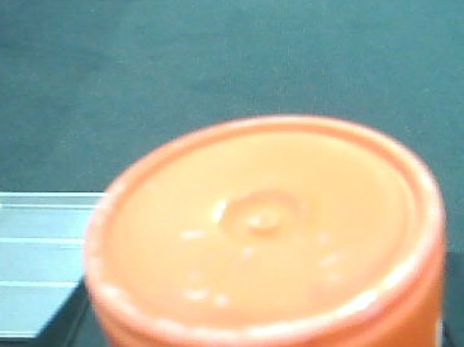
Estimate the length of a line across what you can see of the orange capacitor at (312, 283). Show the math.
Physical size ≈ 4.1 cm
Opposite edges: (88, 283), (443, 283)
Size in pixels = 443 - 88 = 355 px
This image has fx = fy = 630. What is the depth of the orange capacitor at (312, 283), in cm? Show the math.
Distance = focal length · physical size / size in pixels = 630 · 4.1 / 355 = 7.3 cm
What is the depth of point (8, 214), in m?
0.51
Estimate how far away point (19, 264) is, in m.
0.46
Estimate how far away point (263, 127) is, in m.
0.09
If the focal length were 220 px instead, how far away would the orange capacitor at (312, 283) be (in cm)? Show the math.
Distance = focal length · physical size / size in pixels = 220 · 4.1 / 355 = 2.5 cm
